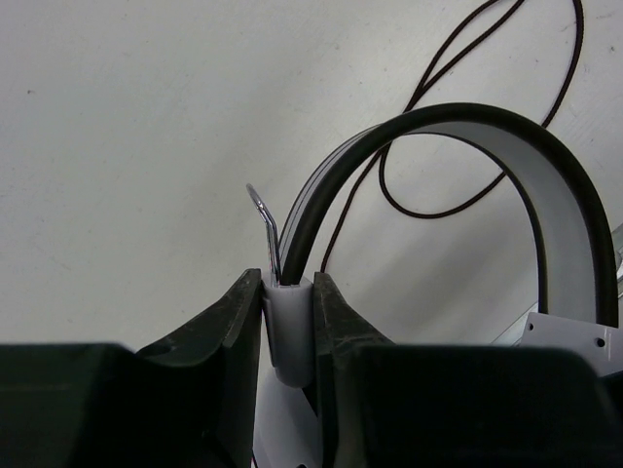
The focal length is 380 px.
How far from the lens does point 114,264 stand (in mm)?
425

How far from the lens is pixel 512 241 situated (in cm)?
34.0

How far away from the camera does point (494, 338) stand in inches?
14.00

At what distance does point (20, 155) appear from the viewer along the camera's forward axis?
42.8 centimetres

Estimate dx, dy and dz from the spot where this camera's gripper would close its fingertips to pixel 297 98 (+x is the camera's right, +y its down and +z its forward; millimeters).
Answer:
(-1, -147, 208)

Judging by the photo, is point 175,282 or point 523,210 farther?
point 175,282

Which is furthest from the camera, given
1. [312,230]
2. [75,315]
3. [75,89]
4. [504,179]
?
[75,315]

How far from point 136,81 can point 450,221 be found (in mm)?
339

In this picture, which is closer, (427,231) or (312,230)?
(312,230)

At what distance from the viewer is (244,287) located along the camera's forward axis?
0.119 meters

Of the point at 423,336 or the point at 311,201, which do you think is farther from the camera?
the point at 423,336

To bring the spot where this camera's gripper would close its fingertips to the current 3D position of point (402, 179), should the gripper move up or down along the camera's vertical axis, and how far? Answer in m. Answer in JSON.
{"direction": "up", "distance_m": 0.070}

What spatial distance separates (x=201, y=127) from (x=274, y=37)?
0.109m

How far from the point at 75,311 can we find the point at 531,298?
48.7 cm

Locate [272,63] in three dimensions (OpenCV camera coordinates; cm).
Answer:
(-3.0, -16.3, 35.8)

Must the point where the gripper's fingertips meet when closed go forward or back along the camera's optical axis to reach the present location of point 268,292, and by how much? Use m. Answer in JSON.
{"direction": "back", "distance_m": 0.027}

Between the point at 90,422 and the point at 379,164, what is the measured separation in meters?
0.343

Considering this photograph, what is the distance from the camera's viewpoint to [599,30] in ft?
0.992

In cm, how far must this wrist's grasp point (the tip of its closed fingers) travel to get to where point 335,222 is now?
22.4

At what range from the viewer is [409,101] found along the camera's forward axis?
339 mm

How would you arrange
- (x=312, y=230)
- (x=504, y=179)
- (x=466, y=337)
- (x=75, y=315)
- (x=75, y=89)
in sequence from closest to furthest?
(x=312, y=230) < (x=504, y=179) < (x=466, y=337) < (x=75, y=89) < (x=75, y=315)

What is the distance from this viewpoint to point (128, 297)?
1.402 ft

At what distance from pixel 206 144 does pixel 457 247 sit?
0.261 meters

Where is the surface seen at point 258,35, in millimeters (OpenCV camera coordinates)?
(-43, -189, 356)

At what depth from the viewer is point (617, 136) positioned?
31.1 centimetres

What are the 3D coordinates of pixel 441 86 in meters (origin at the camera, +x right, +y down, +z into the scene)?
(0.120, -0.132, 0.332)

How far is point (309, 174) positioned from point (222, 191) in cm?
9.1
